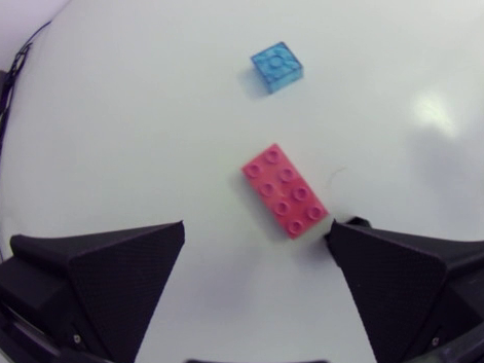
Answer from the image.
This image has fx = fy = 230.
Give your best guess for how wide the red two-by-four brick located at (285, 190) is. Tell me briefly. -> Somewhere near 32 mm.
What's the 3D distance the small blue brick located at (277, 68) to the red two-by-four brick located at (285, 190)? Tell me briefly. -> 93 mm
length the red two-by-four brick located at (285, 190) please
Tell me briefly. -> around 61 mm
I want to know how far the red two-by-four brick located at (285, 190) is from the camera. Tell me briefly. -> Maybe 154 mm.
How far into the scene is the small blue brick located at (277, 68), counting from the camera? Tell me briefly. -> Close to 168 mm.
